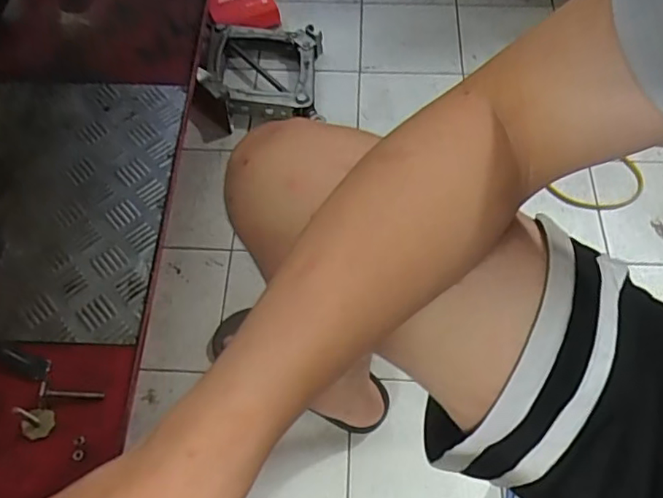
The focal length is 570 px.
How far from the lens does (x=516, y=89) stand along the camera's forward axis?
280 mm

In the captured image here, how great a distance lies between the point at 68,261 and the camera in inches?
27.06

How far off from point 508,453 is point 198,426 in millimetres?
250

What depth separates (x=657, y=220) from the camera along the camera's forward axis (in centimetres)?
89.1

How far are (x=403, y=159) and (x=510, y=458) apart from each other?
23.4 centimetres

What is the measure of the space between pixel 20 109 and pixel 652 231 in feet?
3.18

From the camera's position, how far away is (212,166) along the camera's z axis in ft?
3.14

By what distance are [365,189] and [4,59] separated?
77.5 cm

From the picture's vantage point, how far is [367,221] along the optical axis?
0.866ft

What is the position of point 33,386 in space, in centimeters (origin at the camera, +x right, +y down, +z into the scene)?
(-32.1, 14.8, 60.9)

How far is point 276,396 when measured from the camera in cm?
23.0

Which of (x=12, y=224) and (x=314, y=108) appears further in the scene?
(x=314, y=108)

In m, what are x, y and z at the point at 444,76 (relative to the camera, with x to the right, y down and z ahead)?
(0.214, -0.327, 1.070)

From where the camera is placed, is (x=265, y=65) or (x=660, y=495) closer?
(x=660, y=495)

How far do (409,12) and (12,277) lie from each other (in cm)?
88.0

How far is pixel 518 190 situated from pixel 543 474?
0.675 ft

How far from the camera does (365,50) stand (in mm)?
1075

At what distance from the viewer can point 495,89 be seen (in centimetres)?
28.9

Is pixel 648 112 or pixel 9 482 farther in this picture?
pixel 9 482

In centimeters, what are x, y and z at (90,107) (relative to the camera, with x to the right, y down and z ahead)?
(-33.6, -19.7, 78.9)

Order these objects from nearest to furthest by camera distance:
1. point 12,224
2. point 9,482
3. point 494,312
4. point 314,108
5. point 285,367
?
point 285,367, point 494,312, point 9,482, point 12,224, point 314,108

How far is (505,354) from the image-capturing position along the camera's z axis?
339mm

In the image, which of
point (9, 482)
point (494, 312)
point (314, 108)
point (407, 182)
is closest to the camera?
point (407, 182)
